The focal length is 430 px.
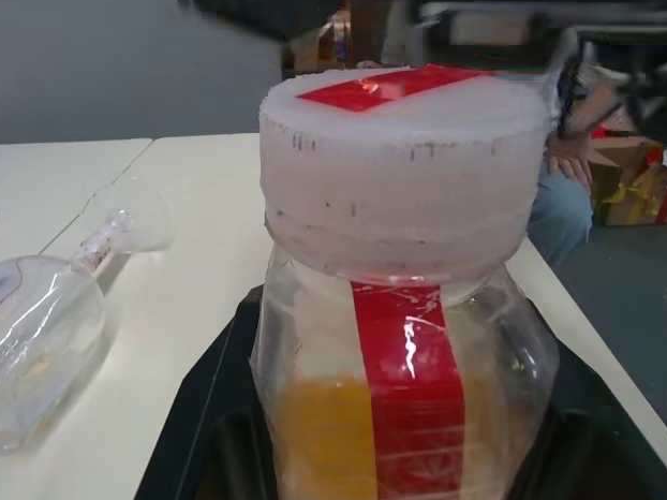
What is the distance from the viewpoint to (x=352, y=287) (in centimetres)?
6.2

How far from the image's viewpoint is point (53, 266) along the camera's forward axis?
241 millimetres

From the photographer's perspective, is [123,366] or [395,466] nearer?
[395,466]

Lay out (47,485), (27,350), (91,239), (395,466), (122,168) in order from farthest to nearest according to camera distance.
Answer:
(122,168) → (91,239) → (27,350) → (47,485) → (395,466)

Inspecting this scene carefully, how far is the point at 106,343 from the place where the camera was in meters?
0.251

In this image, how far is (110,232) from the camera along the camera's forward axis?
0.326m

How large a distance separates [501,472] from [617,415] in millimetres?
19

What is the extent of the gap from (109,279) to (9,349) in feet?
0.304

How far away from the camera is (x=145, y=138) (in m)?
0.582

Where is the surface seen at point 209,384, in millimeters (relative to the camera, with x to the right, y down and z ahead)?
(-19, 20, 64)

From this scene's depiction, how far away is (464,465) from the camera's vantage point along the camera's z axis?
2.37 inches

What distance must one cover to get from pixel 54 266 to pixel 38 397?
0.072 metres

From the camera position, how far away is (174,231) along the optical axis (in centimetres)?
35.8

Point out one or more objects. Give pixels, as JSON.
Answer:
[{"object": "clear stemmed wine glass", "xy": [58, 294]}]

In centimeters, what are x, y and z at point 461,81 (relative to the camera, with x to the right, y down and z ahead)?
(2.1, -2.8, 7.0)

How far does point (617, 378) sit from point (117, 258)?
34.5 centimetres

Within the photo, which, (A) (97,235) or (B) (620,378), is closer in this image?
(B) (620,378)

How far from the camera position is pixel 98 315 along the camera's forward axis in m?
0.247
